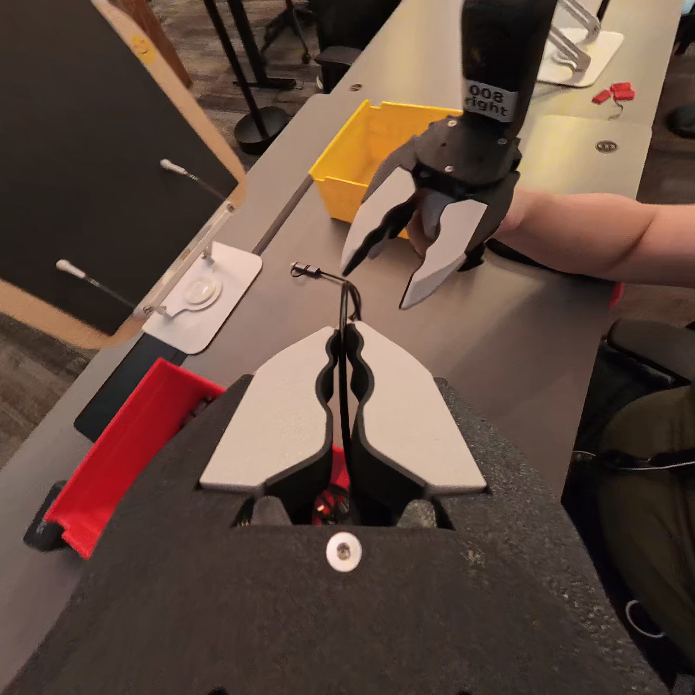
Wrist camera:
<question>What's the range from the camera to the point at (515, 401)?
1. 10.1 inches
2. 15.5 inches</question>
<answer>2</answer>
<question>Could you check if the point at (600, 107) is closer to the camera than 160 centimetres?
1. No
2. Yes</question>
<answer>2</answer>
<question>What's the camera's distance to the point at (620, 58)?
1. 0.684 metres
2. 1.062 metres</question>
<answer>1</answer>
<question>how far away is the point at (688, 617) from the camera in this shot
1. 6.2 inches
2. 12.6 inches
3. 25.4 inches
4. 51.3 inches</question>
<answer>2</answer>
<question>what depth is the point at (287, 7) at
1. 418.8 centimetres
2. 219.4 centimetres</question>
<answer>2</answer>
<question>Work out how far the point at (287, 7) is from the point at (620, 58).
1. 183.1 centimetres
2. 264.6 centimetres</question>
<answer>2</answer>
